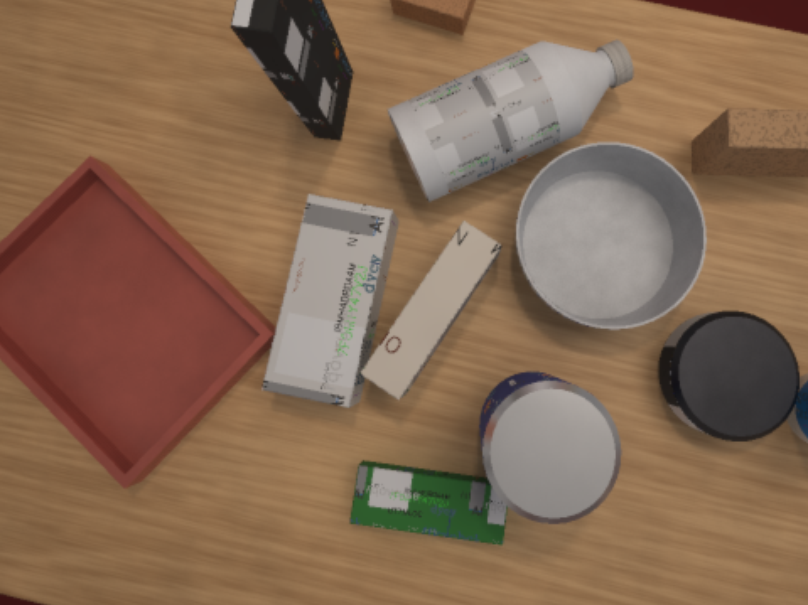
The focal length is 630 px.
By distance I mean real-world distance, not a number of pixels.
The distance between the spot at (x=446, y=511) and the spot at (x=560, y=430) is 12.8 cm.
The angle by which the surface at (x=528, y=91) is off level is 7 degrees.
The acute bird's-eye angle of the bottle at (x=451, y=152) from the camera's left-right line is 24 degrees.
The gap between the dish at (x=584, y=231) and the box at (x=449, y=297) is 1.0 cm.
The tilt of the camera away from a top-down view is 7 degrees.
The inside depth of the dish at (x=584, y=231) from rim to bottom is 4.3 cm.
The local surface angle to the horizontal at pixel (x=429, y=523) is 0 degrees.
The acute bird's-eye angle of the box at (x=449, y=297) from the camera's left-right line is 56 degrees.
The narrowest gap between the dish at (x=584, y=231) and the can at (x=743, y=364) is 2.0 cm.
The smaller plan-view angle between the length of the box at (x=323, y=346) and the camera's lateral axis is 78 degrees.
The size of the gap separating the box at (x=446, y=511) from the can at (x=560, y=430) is 0.4 cm.
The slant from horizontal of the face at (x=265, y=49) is 90 degrees.
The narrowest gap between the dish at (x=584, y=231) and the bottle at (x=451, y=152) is 1.1 cm.
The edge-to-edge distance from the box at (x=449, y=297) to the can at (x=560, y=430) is 4.8 cm.
